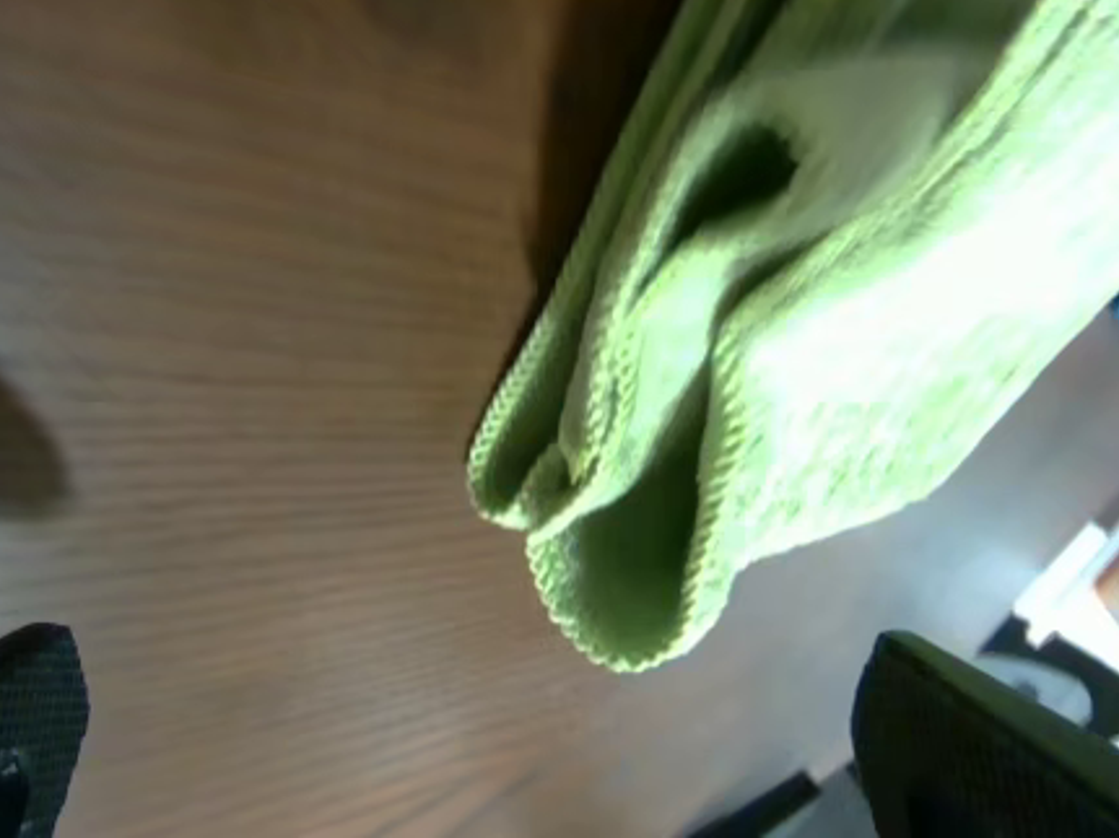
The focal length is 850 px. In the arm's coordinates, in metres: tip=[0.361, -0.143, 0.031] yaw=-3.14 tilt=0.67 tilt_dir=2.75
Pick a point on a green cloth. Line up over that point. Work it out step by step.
Green cloth: at (954, 99)
Where the gripper would land: (280, 450)
Gap right in the picture ≈ 0.064 m
Gap up in the picture ≈ 0.053 m
Picture right, in the arm's axes = (cos(yaw), sin(yaw)) = (cos(-3.14), sin(-3.14)) = (-1.000, -0.002)
Picture up, in the arm's axes = (-sin(yaw), cos(yaw)) = (0.002, -1.000)
Move = gap right × picture right + gap up × picture up = 0.064 × (-1.000, -0.002) + 0.053 × (0.002, -1.000) = (-0.064, -0.053) m
New position = tip + move = (0.361, -0.143) + (-0.064, -0.053) = (0.297, -0.196) m
Distance to move = √((-0.064)² + (-0.053)²) = 0.083 m
Lined up before the move (within 0.02 m)? 0.083 ≥ 0.02, so no
